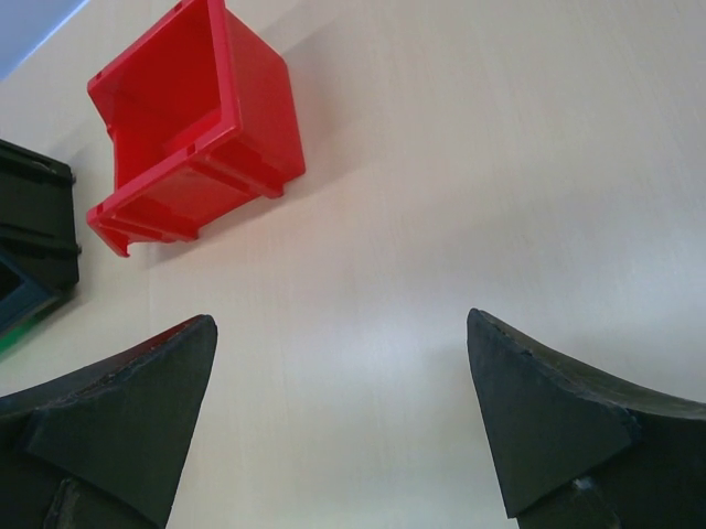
- If the photo were rotated 360 degrees, which side would the black plastic bin at 38,230 end up on, right or left?
= left
- To set a cup down right next to the black plastic bin at 38,230, which side of the image should it go on, left or right?
= left
